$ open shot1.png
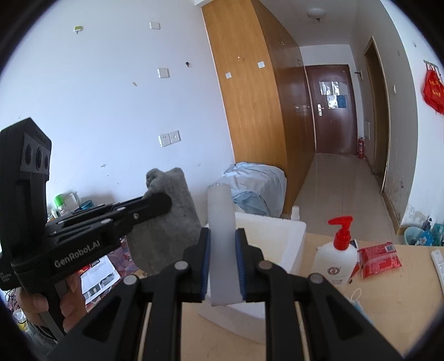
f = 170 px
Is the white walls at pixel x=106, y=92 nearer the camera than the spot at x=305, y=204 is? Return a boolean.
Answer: True
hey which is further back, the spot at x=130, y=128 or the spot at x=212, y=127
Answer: Of the spot at x=130, y=128 and the spot at x=212, y=127, the one sitting further away is the spot at x=212, y=127.
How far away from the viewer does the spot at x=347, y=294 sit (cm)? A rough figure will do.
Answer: Judging by eye, the spot at x=347, y=294 is 23 centimeters from the camera.
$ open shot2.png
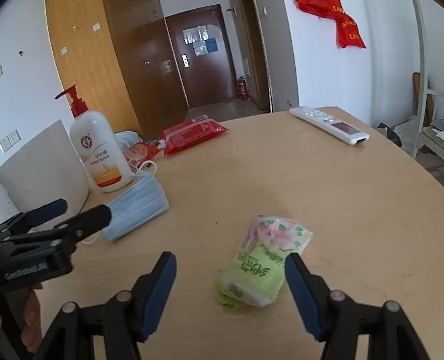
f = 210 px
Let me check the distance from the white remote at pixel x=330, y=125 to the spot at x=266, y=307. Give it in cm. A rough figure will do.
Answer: In the real scene, the white remote at pixel x=330, y=125 and the spot at x=266, y=307 are separated by 31 centimeters, point to point.
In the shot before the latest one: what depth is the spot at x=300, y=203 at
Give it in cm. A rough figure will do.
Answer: The z-distance from the camera to the spot at x=300, y=203 is 187 centimeters.
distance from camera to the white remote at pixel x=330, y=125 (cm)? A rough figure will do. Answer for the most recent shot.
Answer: The distance between the lens and the white remote at pixel x=330, y=125 is 31 centimeters.
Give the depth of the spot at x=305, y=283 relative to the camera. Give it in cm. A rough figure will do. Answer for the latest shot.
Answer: The range from the camera to the spot at x=305, y=283 is 8 centimeters.
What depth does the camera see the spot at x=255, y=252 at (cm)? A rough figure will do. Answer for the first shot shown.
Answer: Judging by eye, the spot at x=255, y=252 is 9 centimeters from the camera.
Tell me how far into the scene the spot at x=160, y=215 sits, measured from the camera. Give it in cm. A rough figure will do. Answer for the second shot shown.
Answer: From the lens, the spot at x=160, y=215 is about 24 centimeters away.
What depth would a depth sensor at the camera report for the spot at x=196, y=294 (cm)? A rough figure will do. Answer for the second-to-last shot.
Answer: From where the picture was taken, the spot at x=196, y=294 is about 7 centimeters away.
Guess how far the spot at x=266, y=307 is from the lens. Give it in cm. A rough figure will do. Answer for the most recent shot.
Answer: The spot at x=266, y=307 appears at a camera distance of 13 centimeters.
